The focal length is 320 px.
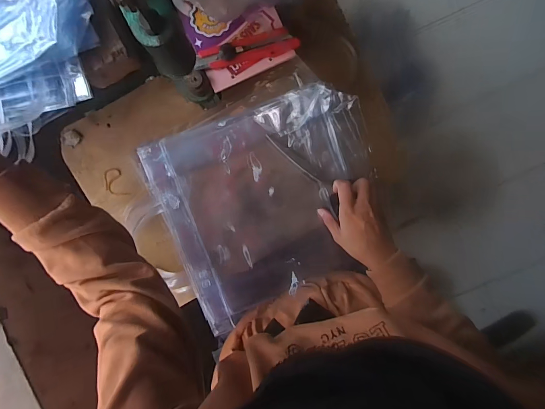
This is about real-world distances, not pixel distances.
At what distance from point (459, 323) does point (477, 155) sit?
103.3 cm

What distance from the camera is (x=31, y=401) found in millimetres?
396

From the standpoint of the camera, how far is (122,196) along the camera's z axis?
19.07 inches

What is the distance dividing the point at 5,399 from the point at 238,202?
382 millimetres

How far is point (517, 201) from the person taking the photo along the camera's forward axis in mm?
1151

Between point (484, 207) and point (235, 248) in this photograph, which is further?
point (484, 207)

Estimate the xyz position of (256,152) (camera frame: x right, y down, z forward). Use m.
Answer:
(-0.025, -0.079, 0.492)

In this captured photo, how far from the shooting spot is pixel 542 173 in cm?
109.8

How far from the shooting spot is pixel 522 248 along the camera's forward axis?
116.9 centimetres

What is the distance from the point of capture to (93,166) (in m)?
0.482

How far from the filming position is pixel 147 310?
0.322 meters

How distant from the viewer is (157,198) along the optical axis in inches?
18.57

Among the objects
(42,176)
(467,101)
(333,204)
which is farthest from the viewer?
(467,101)

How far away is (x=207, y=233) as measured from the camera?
1.596 ft

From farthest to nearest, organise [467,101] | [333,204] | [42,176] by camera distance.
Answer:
1. [467,101]
2. [333,204]
3. [42,176]

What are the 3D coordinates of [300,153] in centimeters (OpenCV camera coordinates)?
(4.3, -7.8, 49.0)

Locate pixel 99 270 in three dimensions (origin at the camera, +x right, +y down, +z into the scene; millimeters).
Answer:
(-184, 70, 342)

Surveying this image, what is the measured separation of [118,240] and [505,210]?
1.310 m

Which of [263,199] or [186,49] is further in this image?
[263,199]

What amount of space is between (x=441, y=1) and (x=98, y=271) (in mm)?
1474

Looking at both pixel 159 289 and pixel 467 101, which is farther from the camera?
pixel 467 101

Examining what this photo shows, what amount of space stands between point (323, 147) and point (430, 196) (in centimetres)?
101.0

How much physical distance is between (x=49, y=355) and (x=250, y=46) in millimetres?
506
